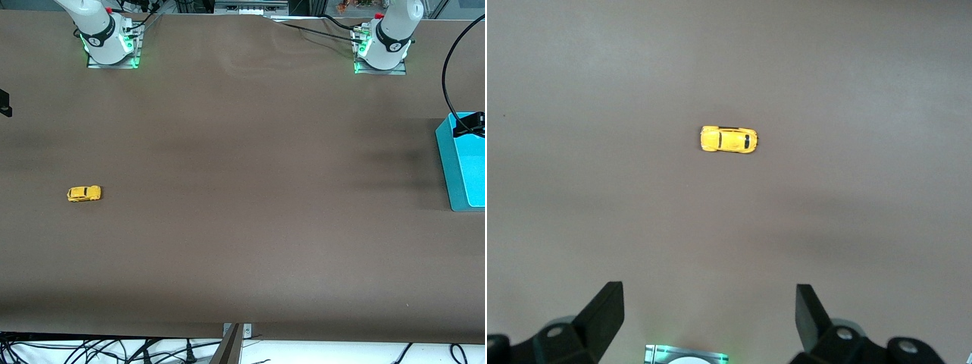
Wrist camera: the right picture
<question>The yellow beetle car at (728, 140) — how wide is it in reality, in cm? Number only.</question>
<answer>4.5</answer>
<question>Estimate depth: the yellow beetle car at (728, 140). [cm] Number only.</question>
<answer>53.5</answer>
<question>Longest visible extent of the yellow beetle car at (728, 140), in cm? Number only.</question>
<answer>10.9</answer>
